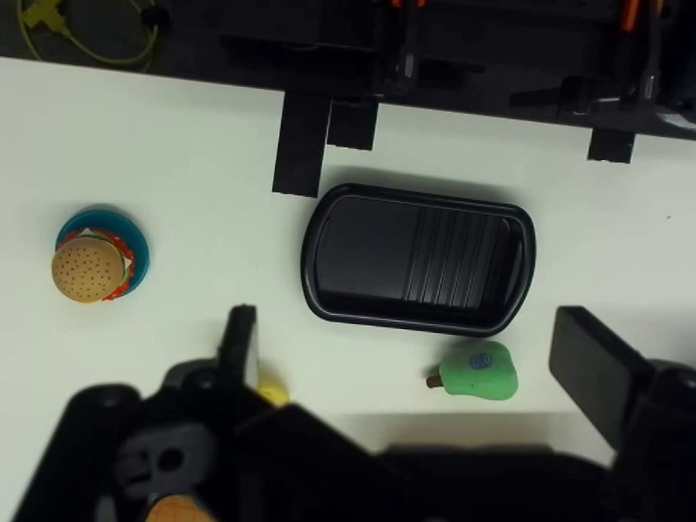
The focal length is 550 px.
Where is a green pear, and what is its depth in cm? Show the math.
Position in the image: (482, 372)
Endpoints: (439, 363), (516, 374)
Apparent span = √((516 − 439)² + (374 − 363)²) = 78 px
Real span ≈ 8.4 cm
Depth = focal length × real span / apparent span = 550 × 8.4 / 78 = 59.2 cm
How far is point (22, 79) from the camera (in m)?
0.556
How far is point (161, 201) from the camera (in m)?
0.595
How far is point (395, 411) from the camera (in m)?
0.671
